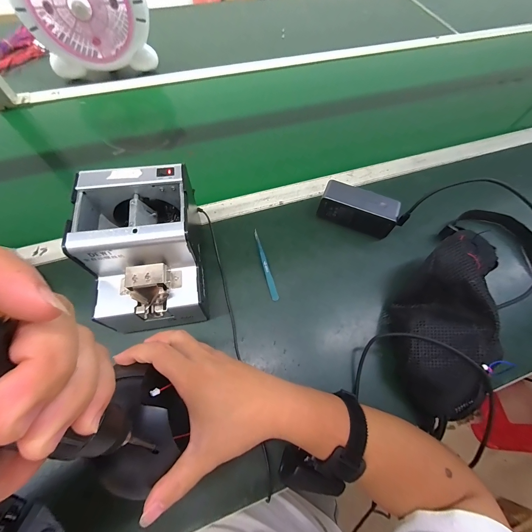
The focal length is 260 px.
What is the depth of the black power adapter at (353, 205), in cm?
45.4
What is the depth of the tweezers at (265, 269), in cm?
42.8
